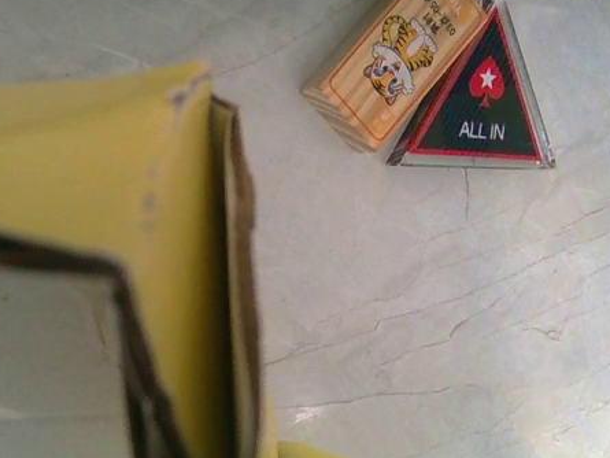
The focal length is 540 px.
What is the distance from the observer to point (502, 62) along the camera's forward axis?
0.655ft

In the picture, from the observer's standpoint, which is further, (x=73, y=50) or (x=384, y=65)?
(x=384, y=65)

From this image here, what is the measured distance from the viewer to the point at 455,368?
0.220m

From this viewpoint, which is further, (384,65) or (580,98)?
(580,98)

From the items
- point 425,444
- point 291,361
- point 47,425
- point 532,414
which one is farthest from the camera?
point 532,414

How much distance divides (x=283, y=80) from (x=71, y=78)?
0.064 metres

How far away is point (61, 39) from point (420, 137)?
0.117 metres

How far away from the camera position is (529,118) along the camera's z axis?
20.8cm

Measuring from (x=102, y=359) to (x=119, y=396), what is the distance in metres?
0.014

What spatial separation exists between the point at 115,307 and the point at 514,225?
158mm

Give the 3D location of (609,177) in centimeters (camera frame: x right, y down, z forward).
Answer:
(12.8, -2.1, 24.0)

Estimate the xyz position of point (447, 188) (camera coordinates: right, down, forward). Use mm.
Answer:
(53, -15, 207)

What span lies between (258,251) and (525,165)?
0.356 ft

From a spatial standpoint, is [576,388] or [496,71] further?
[576,388]

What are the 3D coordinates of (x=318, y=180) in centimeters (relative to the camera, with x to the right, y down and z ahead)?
(0.4, -1.6, 18.5)

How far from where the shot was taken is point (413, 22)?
0.176m

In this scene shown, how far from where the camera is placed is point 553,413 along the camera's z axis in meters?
0.247

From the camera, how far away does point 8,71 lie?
0.143 meters

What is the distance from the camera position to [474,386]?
8.88 inches

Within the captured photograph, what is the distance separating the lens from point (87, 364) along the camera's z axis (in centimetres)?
15.1

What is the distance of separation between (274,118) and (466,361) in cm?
12.6

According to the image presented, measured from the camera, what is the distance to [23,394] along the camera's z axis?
14.9cm

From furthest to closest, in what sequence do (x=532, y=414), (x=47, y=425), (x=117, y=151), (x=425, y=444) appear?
(x=532, y=414)
(x=425, y=444)
(x=47, y=425)
(x=117, y=151)
